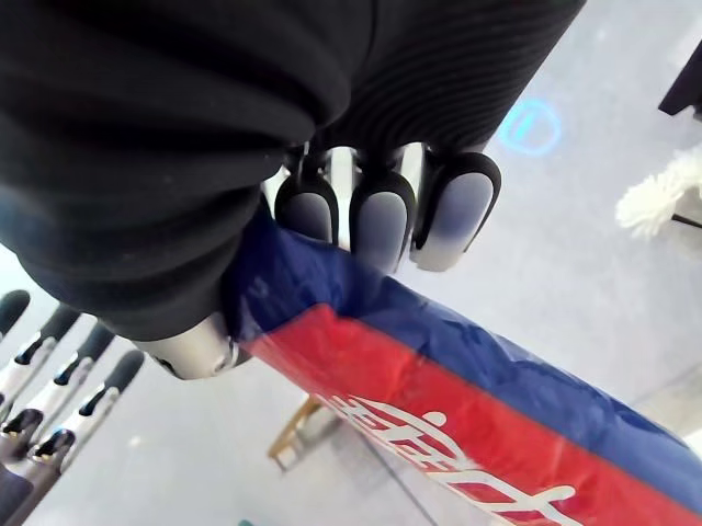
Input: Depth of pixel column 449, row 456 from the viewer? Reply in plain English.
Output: Pixel column 449, row 456 appears at a camera distance of 77 millimetres.
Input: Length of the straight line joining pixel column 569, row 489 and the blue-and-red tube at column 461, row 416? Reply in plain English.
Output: Pixel column 569, row 489 and the blue-and-red tube at column 461, row 416 are 26 millimetres apart.
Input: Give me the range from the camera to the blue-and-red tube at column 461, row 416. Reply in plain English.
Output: From the lens, the blue-and-red tube at column 461, row 416 is about 73 millimetres away.
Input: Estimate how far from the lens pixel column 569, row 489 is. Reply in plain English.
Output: Pixel column 569, row 489 is at a depth of 69 millimetres.
